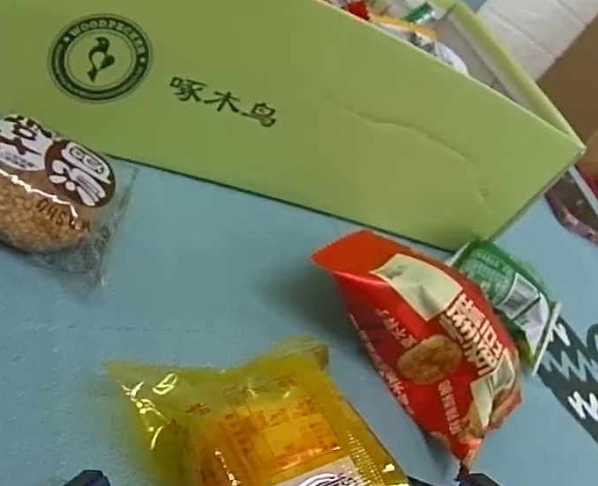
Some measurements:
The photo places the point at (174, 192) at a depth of 26 cm.
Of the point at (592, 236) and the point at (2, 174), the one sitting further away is the point at (592, 236).
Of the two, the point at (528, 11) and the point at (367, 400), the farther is the point at (528, 11).
